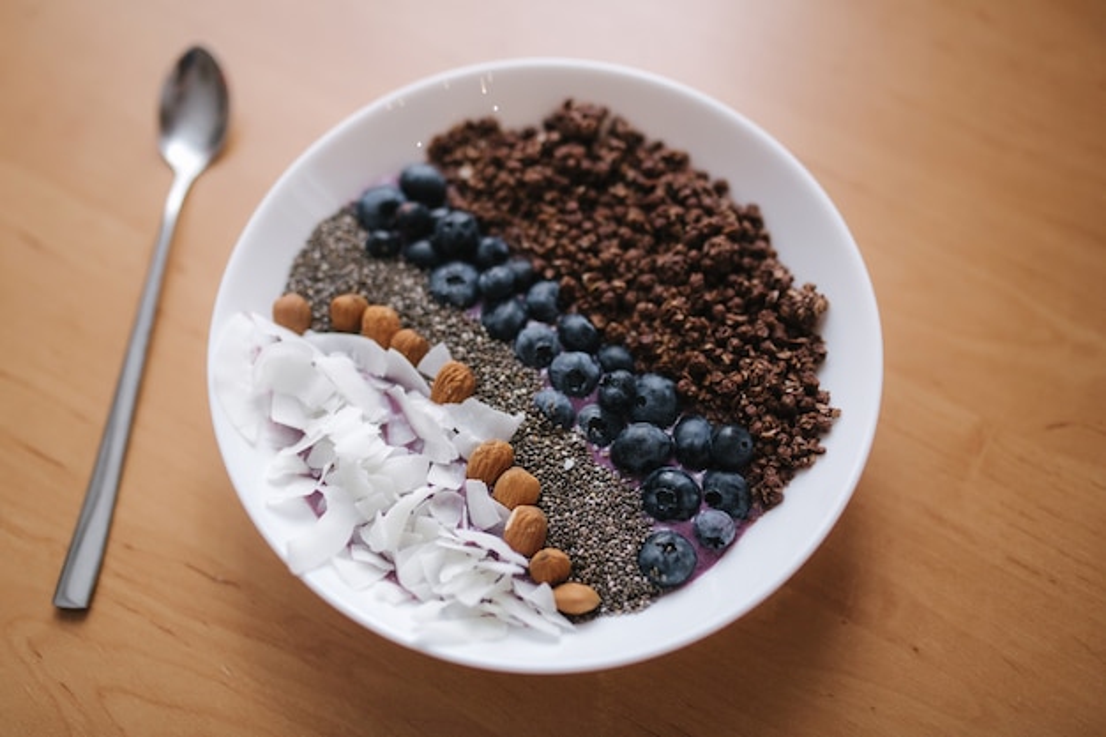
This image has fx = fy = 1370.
How far is the blueberry pile at x=573, y=372 from where the picture was taken, in centimeters?
35.6
If I'm looking through this camera, how far away is the white ceramic bowl at x=707, y=149, in centimeters?
37.7
Need to know the nearer one: point x=513, y=303 or point x=23, y=68.
point x=513, y=303
How far into the scene is the metal spoon at x=186, y=159, counting from the camera, in centimeters?
41.1
Between the white ceramic bowl at x=707, y=149 and point x=513, y=303, what's the distance, in centimeters?
6.9
From the camera, how far is the smoothie bowl at x=543, y=366, in centimeters?
36.4
Estimate the camera's range to point x=891, y=237. Report lengths in centimeters.
39.5
